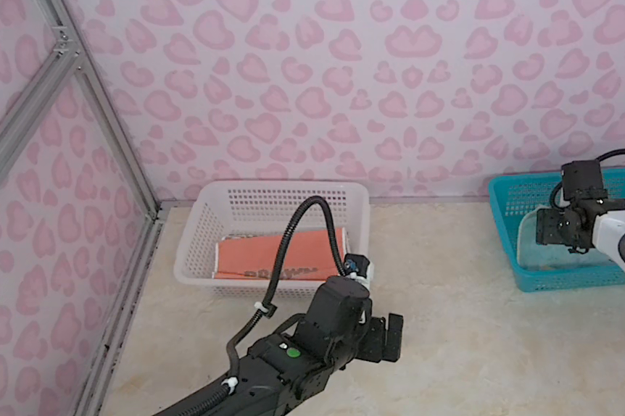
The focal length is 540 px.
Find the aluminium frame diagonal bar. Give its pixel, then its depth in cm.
(61, 59), 90.4 cm
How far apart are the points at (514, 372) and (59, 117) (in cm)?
91.4
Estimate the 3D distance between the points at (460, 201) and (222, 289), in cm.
55.8
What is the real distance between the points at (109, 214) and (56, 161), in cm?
19.7
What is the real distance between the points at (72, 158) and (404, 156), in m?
0.642
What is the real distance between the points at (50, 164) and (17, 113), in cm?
13.2
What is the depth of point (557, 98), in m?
1.071
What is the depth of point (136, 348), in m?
1.013
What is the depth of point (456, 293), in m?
1.072
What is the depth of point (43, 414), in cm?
89.4
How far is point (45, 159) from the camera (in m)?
0.913
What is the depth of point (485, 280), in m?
1.096
